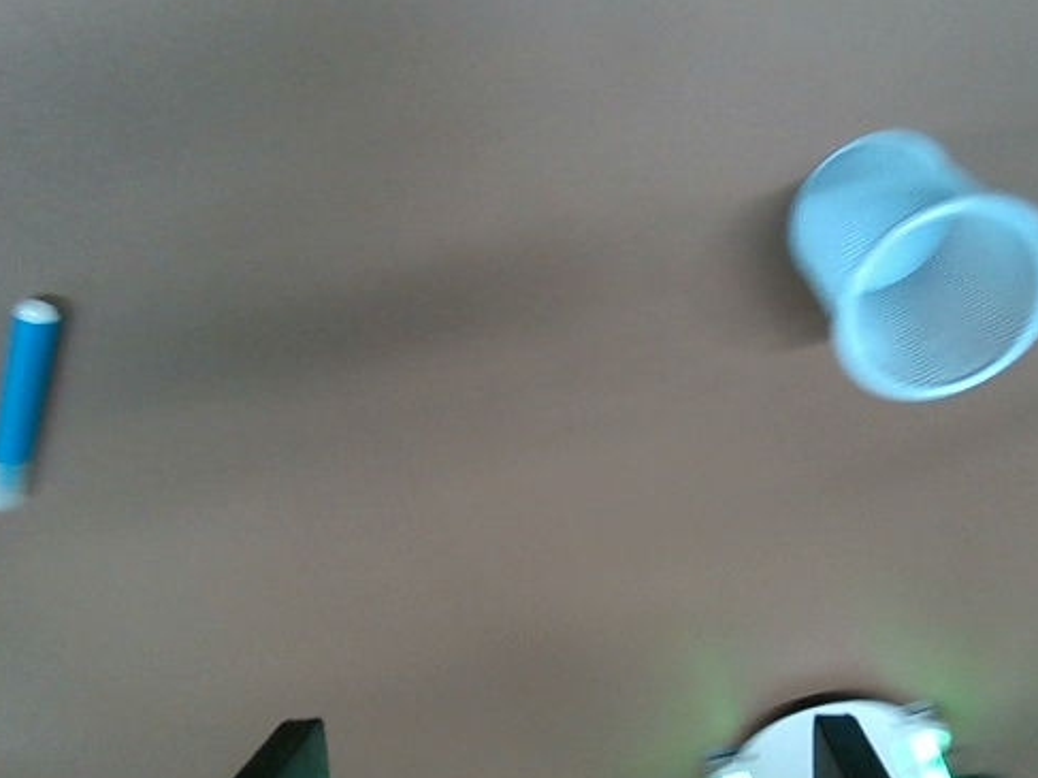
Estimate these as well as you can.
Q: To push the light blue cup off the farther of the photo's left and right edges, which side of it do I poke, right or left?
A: right
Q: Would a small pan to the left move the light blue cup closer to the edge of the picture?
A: yes
